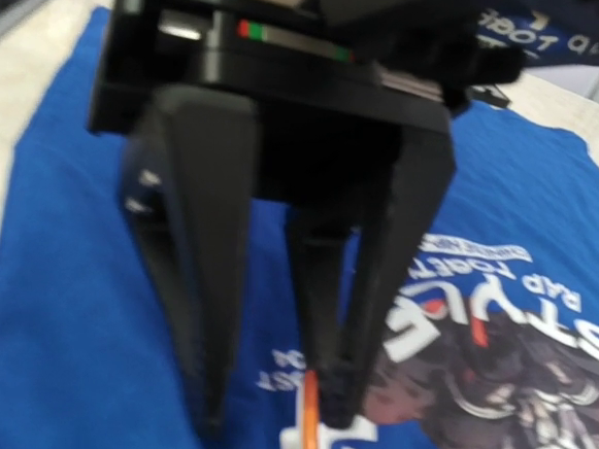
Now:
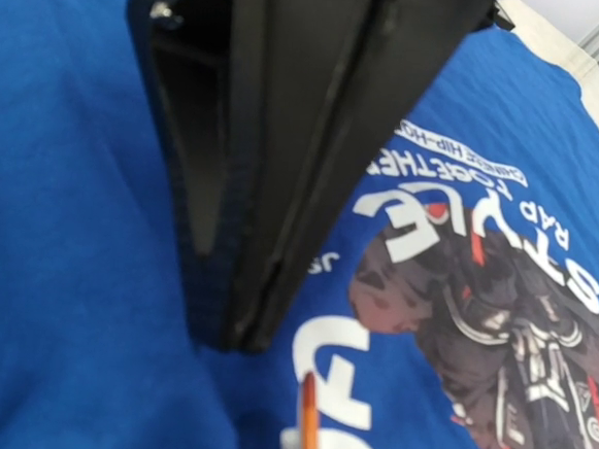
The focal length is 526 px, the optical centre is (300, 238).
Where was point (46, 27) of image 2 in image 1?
[84, 217]
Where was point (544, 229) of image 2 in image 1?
[552, 297]
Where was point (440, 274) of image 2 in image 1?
[441, 363]
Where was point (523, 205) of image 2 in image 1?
[526, 280]
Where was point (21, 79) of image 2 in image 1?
[70, 266]
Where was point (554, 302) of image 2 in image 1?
[564, 365]
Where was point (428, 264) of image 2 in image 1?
[428, 357]
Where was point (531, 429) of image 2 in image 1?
out of view
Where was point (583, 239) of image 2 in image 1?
[596, 297]
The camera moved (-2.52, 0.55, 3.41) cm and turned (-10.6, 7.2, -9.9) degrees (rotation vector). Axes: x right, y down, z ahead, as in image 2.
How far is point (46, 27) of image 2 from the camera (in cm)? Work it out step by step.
In image 1: (84, 217)
Lens distortion: too large to triangulate
Estimated depth ≈ 14.8 cm
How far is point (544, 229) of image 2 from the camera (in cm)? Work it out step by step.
In image 1: (552, 297)
Lens distortion: too large to triangulate
Estimated depth ≈ 25.0 cm
